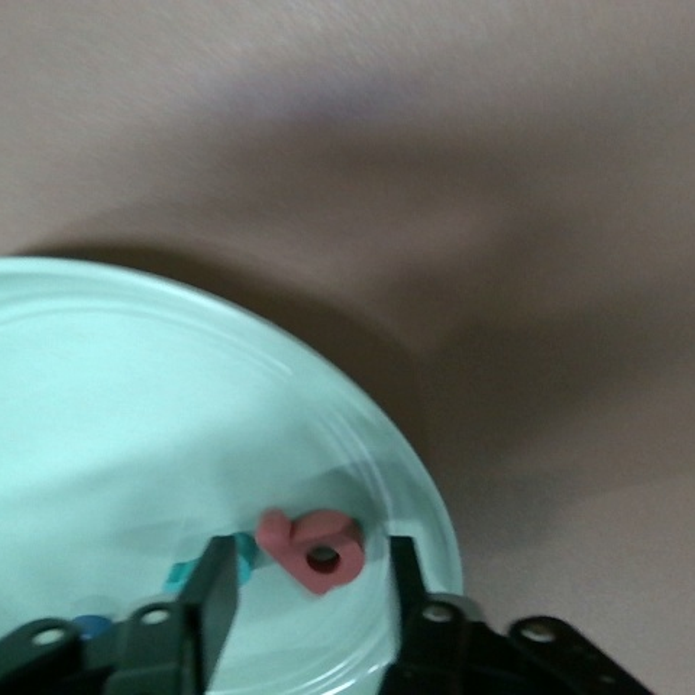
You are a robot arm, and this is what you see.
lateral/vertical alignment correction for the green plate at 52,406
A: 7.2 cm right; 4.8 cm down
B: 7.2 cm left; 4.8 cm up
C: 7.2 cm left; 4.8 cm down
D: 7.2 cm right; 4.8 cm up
B
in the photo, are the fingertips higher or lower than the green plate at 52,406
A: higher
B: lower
B
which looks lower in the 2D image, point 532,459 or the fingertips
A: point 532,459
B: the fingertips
B
